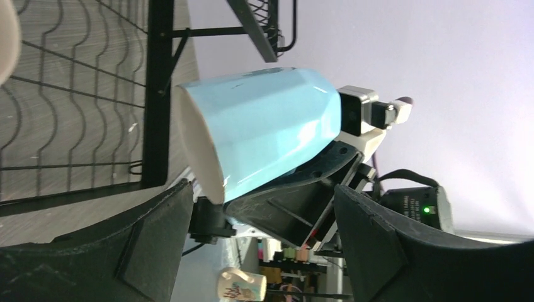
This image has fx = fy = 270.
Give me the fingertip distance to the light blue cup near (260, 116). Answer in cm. Roughly 4.1 cm
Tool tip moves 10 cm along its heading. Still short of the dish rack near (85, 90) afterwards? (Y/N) Y
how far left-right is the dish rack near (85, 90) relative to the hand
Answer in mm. Left by 243 mm
